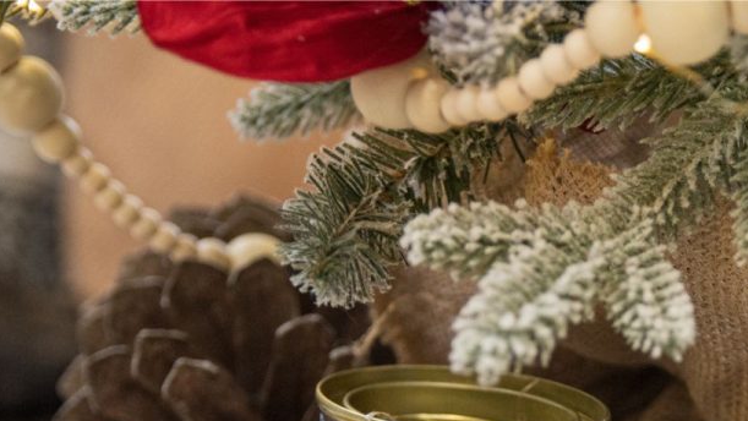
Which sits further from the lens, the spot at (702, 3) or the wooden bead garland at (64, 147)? the wooden bead garland at (64, 147)
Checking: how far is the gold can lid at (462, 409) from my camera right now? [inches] ~22.4 inches
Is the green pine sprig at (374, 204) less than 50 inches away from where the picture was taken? yes
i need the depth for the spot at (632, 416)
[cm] ~62.2 centimetres
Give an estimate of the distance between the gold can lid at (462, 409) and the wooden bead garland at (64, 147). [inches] ~5.5 inches
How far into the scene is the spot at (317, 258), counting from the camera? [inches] ~20.6 inches
